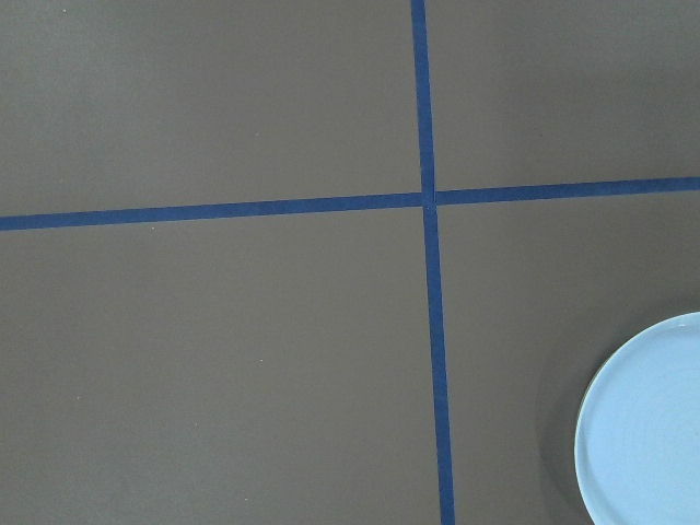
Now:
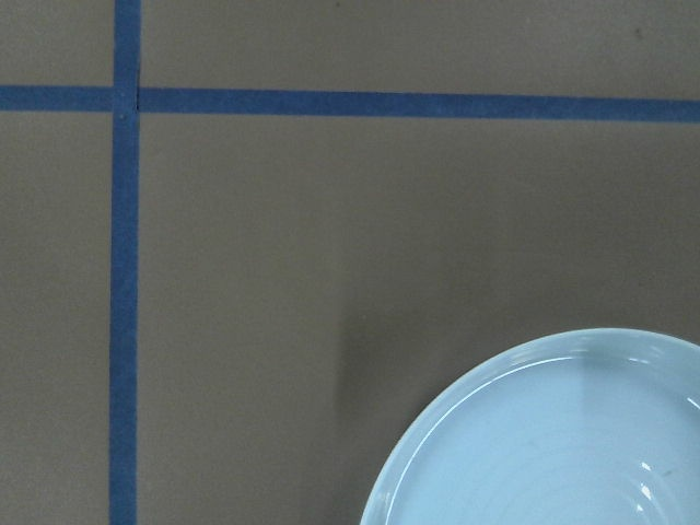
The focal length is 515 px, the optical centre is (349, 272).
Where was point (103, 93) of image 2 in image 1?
[416, 196]
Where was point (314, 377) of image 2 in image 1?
[540, 345]
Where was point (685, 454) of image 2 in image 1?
out of view
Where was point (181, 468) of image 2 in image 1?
[471, 396]
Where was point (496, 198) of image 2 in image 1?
[639, 239]
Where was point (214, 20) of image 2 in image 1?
[473, 150]
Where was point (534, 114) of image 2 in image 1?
[660, 188]
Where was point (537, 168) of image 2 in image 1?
[664, 220]
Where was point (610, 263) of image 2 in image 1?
out of view
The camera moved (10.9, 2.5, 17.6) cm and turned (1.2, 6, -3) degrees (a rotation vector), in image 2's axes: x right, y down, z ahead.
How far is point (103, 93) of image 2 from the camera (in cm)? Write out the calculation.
Match in image 1: (416, 196)
Lens distortion: small
Without the rotation = (416, 196) rotated by (-1.2, -6, 3) degrees = (365, 210)
Shift in x = 365 - 103 = 262 px
Pixels from centre = 365 - 349 = 16 px
Depth = (focal length · move right - pixels from centre · move ahead) / shift = (515 · 10.9 - 16 · 17.6) / 262 = (5613.5 - 281.6) / 262 = 5331.9 / 262 = 20.4 cm
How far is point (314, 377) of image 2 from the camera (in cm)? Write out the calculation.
Match in image 1: (540, 345)
Lens distortion: small
Without the rotation = (540, 345) rotated by (-1.2, -6, 3) degrees = (477, 362)
Shift in x = 477 - 314 = 163 px
Pixels from centre = 477 - 349 = 128 px
Depth = (focal length · move right - pixels from centre · move ahead) / shift = (515 · 10.9 - 128 · 17.6) / 163 = (5613.5 - 2252.8) / 163 = 3360.7 / 163 = 20.6 cm
